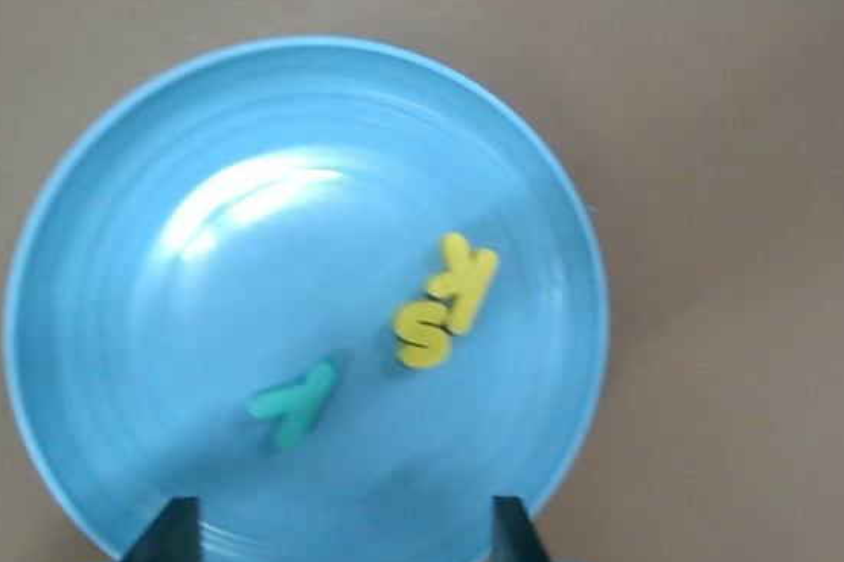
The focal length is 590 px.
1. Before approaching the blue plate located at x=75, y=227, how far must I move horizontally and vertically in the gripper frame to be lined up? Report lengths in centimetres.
Left 8.6 centimetres, up 8.1 centimetres.
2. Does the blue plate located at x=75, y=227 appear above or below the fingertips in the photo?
Above.
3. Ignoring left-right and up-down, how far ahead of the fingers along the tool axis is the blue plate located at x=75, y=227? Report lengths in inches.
1.0 inches.
